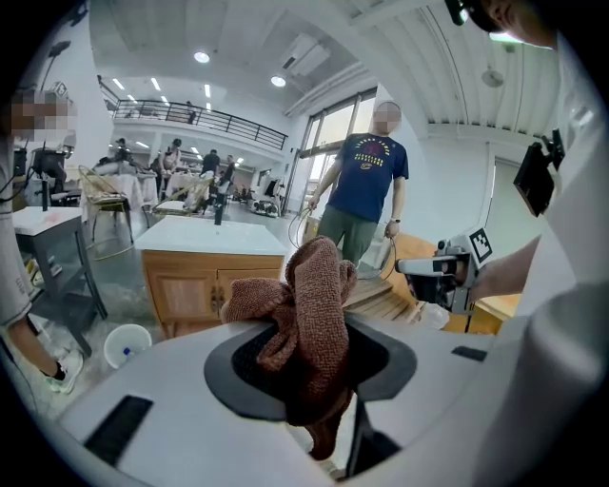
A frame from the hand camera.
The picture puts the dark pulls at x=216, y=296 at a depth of 552 millimetres.
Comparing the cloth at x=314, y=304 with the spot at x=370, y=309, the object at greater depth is the spot at x=370, y=309.
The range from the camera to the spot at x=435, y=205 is 1710 millimetres.
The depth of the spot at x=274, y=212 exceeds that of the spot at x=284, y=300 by 4332 millimetres.
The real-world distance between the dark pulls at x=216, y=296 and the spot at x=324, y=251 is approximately 648 millimetres.
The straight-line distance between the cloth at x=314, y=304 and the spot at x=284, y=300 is 23 millimetres.
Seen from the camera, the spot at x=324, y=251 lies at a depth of 100 millimetres.
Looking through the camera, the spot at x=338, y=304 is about 81 millimetres away.
